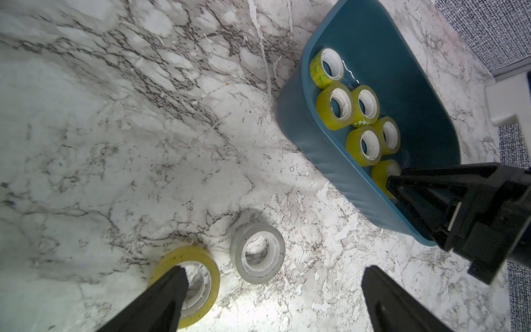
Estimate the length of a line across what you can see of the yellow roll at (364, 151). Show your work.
Actual size ≈ 4.5 cm
Edge pixels: (357, 128), (369, 165)
Size in the image = √((369 − 357)² + (165 − 128)²) = 39 px
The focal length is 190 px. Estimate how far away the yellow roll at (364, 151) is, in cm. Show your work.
Distance from the camera = focal length × actual size / size in the image = 190 × 4.5 / 39 = 21.9 cm
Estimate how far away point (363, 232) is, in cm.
23.7
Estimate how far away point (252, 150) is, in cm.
17.9
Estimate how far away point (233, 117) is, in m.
0.174
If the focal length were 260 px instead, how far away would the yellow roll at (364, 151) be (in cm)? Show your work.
Distance from the camera = focal length × actual size / size in the image = 260 × 4.5 / 39 = 30.0 cm
